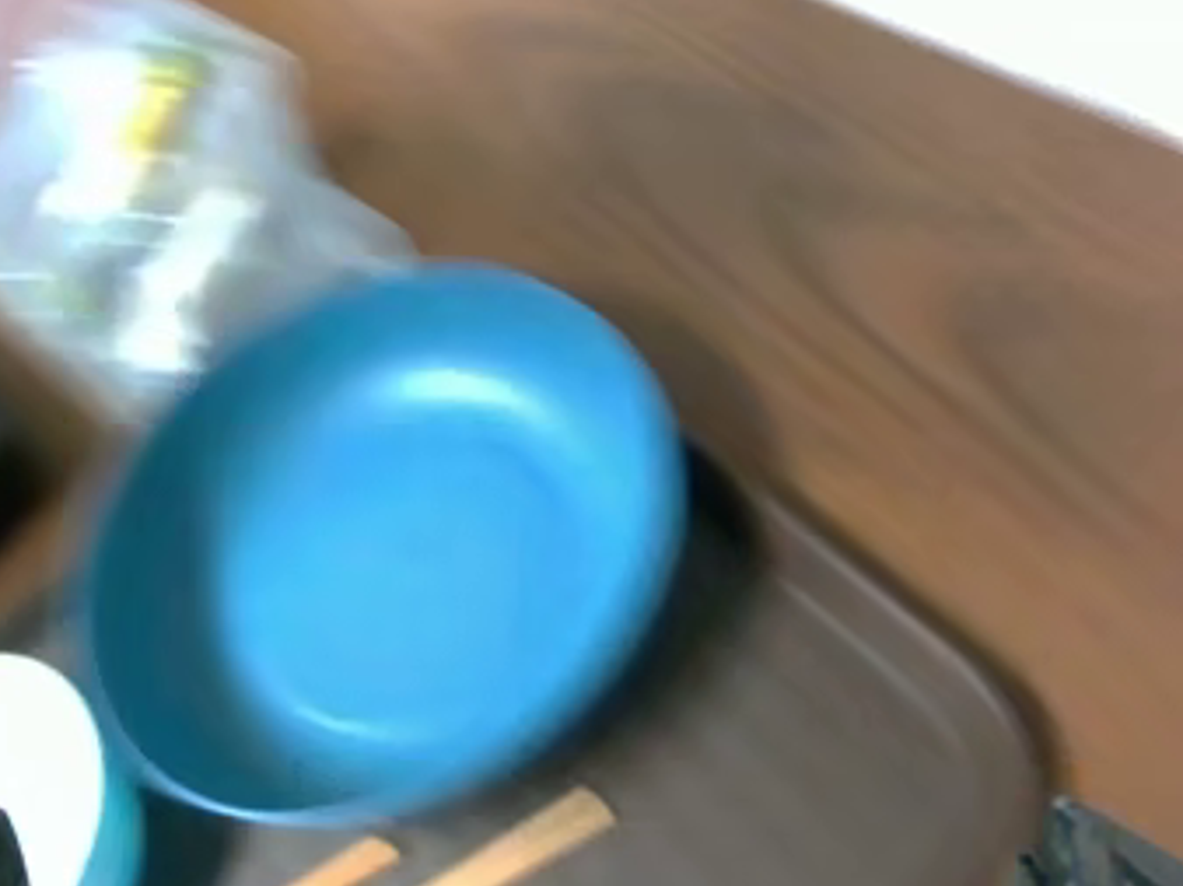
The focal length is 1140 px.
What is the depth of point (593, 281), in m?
0.455
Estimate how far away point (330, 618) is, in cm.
40.2
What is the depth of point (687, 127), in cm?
48.7
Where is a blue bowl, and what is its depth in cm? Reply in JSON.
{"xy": [383, 562], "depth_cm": 40.8}
